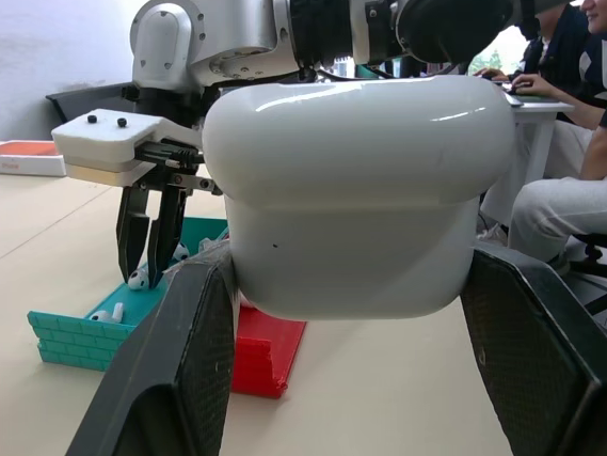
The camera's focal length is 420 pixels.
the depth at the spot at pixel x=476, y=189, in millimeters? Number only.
75
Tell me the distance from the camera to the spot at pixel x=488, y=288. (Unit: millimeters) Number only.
84
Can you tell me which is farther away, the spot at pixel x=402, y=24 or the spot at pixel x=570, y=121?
spot at pixel x=570, y=121
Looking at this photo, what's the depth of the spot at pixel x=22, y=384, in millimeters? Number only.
241
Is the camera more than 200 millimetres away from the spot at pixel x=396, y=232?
no
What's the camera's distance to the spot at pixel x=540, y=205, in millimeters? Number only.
1078
